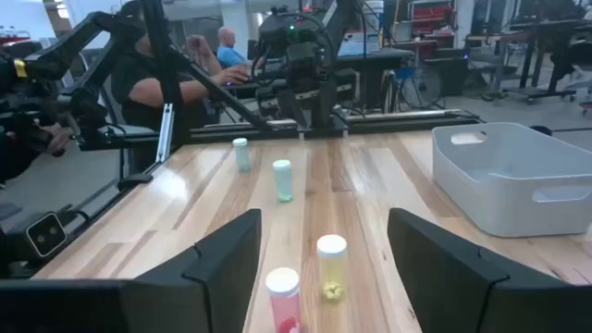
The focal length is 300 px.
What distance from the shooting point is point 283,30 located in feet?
1.757

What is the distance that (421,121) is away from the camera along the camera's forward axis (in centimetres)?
73.2

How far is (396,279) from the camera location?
307 millimetres

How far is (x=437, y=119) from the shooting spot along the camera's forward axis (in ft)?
2.430

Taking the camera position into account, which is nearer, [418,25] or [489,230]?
[489,230]

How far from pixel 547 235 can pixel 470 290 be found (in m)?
0.386

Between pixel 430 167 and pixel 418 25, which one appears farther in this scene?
pixel 418 25

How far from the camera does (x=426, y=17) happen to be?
3782 millimetres

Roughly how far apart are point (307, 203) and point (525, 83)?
4.448m

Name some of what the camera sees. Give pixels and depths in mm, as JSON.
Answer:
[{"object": "yellow bottle", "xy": [330, 268], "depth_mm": 273}, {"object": "pink bottle", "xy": [281, 296], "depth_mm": 228}]

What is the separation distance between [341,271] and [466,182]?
0.218 m

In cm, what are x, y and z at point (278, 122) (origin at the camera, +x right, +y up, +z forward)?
(-4.5, 11.6, 77.3)

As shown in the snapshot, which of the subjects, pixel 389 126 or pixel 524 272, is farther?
pixel 389 126

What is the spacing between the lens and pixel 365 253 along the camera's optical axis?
13.65 inches

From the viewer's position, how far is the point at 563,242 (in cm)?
33.4

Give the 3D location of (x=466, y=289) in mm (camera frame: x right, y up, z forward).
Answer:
(36, -26, 64)

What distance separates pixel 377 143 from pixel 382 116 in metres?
0.157

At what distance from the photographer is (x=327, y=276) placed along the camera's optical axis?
0.279 m
